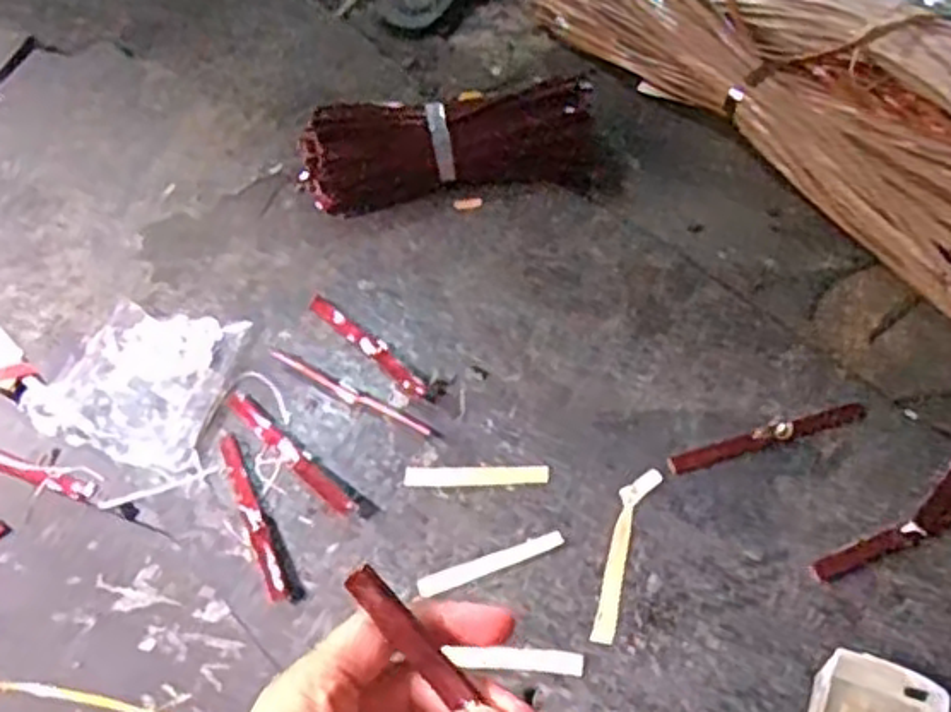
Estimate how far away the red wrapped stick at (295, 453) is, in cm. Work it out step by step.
Endpoints: (230, 394), (351, 511)
Physical span ≈ 12.2 cm
Apparent span = √((351 - 230)² + (511 - 394)²) = 168 px
Focal length ≈ 950 px
Distance from the camera = focal length · physical span / apparent span = 950 · 12.2 / 168 = 69.0 cm
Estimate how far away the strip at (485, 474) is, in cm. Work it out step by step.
Endpoints: (403, 477), (549, 475)
Physical span ≈ 10.4 cm
Apparent span = √((549 - 403)² + (477 - 475)²) = 146 px
Distance from the camera = focal length · physical span / apparent span = 950 · 10.4 / 146 = 67.7 cm
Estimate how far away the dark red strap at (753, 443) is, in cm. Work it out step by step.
Endpoints: (668, 467), (864, 406)
Physical span ≈ 14.3 cm
Apparent span = √((864 - 668)² + (467 - 406)²) = 205 px
Distance from the camera = focal length · physical span / apparent span = 950 · 14.3 / 205 = 66.3 cm
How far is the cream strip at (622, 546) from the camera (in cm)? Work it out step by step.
Endpoints: (648, 469), (594, 643)
Physical span ≈ 12.2 cm
Apparent span = √((648 - 594)² + (643 - 469)²) = 182 px
Distance from the camera = focal length · physical span / apparent span = 950 · 12.2 / 182 = 63.7 cm
